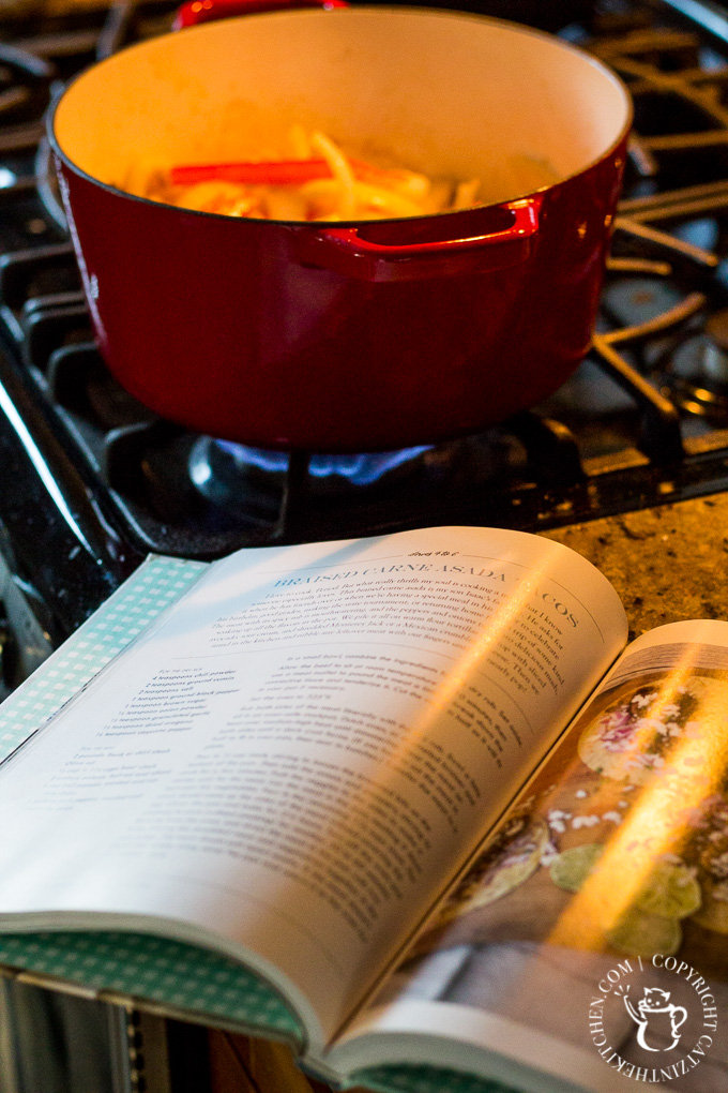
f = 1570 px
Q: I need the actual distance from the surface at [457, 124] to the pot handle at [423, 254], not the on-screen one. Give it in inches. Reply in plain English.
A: Close to 10.3 in.
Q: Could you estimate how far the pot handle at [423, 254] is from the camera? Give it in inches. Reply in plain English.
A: 23.8 in or so.
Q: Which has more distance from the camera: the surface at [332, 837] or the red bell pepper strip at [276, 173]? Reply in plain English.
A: The red bell pepper strip at [276, 173] sits farther back.
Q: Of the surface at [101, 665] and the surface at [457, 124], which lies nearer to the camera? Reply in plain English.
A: The surface at [101, 665] is closer to the camera.
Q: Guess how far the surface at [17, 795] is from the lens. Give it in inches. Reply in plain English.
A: I'd say 22.2 in.
